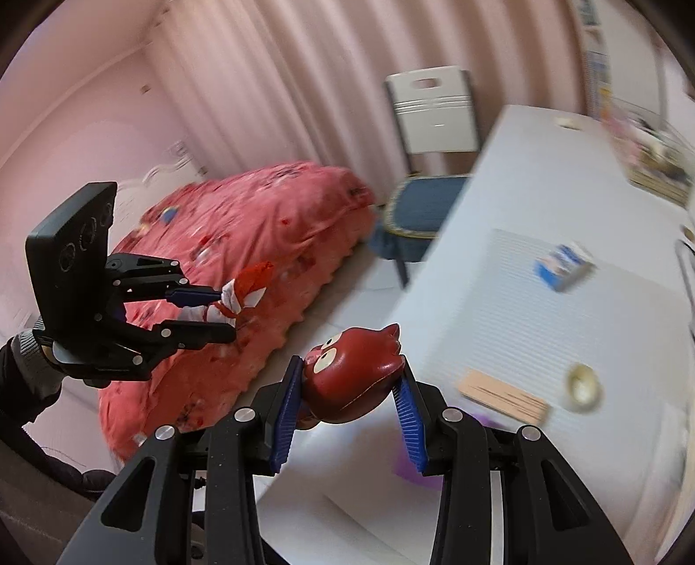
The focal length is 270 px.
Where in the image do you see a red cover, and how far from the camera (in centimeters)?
(257, 243), 105.5 centimeters

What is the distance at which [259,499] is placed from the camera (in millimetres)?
221

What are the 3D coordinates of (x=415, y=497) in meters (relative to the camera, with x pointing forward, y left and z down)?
(0.184, -0.063, 0.193)

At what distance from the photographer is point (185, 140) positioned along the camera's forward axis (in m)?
2.306

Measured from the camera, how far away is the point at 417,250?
0.990 meters

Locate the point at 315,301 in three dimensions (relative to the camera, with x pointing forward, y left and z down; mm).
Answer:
(1428, 168, 102)

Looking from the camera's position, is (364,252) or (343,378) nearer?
(343,378)

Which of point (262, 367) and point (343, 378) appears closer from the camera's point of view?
point (343, 378)

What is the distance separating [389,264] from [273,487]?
50.77 inches

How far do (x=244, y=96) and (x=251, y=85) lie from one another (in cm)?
14.3

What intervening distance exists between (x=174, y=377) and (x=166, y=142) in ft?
8.628

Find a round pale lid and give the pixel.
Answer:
(582, 385)

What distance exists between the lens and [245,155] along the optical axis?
212.8 cm

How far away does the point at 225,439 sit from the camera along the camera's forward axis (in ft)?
0.199

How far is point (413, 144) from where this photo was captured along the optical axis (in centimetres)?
107.4

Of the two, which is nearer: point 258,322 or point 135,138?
point 258,322

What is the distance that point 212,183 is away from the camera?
2194 millimetres

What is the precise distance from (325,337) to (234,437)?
1.210m

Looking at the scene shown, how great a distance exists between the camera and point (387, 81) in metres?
0.901
